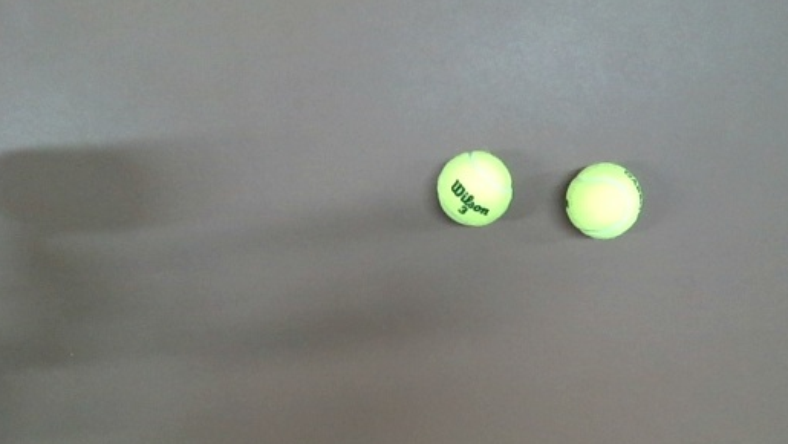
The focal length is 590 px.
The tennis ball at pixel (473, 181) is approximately 64 mm in width.
